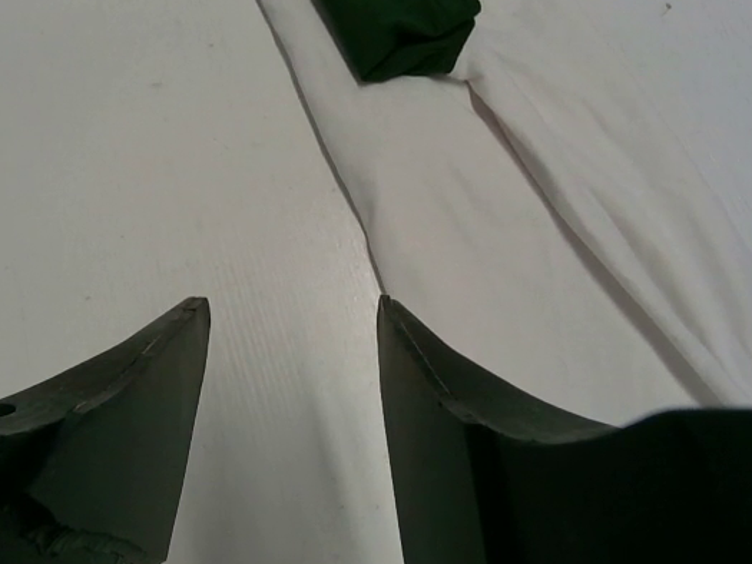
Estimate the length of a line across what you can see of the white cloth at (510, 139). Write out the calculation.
True size ≈ 18.8 cm
Opposite edges: (366, 233), (623, 66)
Apparent size = sqrt((623 - 366)^2 + (233 - 66)^2) = 306 px
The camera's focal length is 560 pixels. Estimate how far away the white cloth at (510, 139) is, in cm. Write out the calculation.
Depth = focal length * true size / apparent size = 560 * 18.8 / 306 = 34.4 cm
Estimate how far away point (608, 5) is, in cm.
35.4
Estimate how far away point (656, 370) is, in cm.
29.1
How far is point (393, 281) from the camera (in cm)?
31.6
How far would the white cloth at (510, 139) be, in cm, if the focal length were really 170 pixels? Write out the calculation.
Depth = focal length * true size / apparent size = 170 * 18.8 / 306 = 10.4 cm
